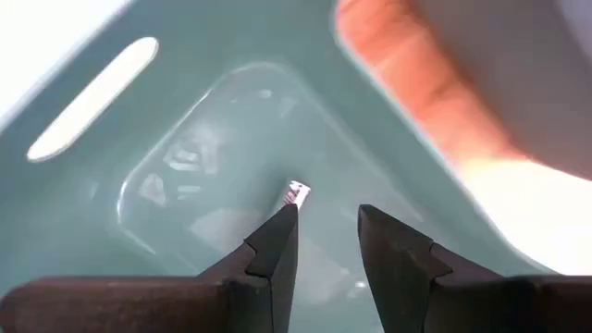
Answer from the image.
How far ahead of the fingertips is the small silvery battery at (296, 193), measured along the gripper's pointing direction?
That'd be 1.8 in.
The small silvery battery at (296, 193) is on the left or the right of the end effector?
I'd say left.
